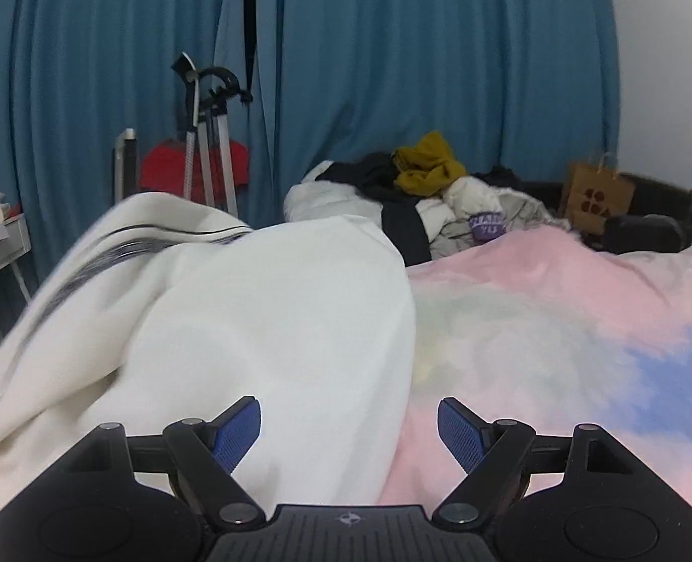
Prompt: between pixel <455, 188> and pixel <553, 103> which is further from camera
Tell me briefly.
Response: Farther: pixel <553, 103>

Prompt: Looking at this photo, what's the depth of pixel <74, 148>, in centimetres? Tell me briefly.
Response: Around 127.7 centimetres.

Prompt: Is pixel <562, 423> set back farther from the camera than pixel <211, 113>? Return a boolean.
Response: false

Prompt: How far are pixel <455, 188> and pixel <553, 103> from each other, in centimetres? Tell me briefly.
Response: Straight line: 88.6 centimetres.

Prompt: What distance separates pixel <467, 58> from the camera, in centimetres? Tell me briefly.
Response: 134.6 centimetres from the camera.

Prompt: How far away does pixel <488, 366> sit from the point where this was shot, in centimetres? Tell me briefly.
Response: About 32.7 centimetres.

